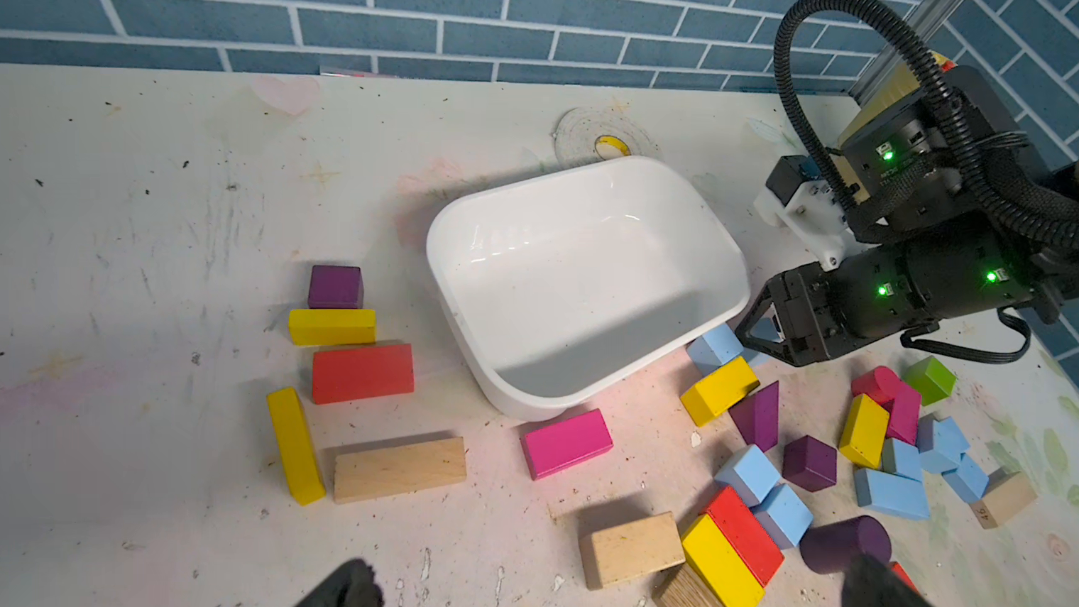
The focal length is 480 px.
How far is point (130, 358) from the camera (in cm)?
28.7
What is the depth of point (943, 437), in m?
0.438
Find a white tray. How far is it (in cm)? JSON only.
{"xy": [587, 265], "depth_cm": 42.8}
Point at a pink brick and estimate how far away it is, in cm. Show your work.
Position in the image: (568, 443)
Opposite edges: (526, 458), (606, 427)
Apparent span = √((606 - 526)² + (458 - 427)²) = 86 px
Physical span ≈ 5.9 cm
Distance from the camera = focal length · physical span / apparent span = 480 · 5.9 / 86 = 32.9 cm
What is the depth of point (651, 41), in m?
0.585
